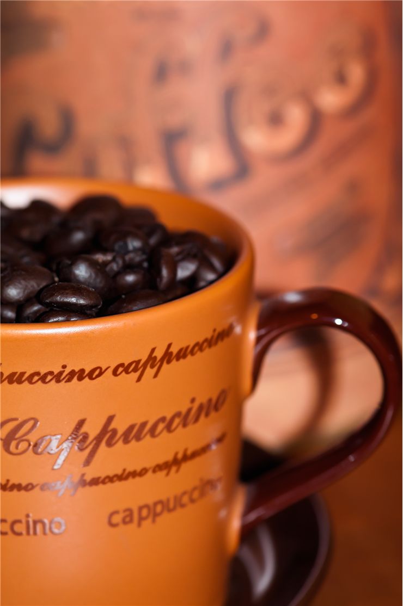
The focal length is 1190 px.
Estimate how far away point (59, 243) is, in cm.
25.0
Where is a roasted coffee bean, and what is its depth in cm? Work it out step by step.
Location: (70, 297)
Endpoints: (40, 294), (101, 301)
Size in pixels = sqrt((101 - 40)^2 + (301 - 294)^2) = 61 px
Actual size ≈ 1.2 cm
Depth = focal length * actual size / size in pixels = 1190 * 1.2 / 61 = 23.4 cm
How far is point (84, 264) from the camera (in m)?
0.230
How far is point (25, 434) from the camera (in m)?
0.221
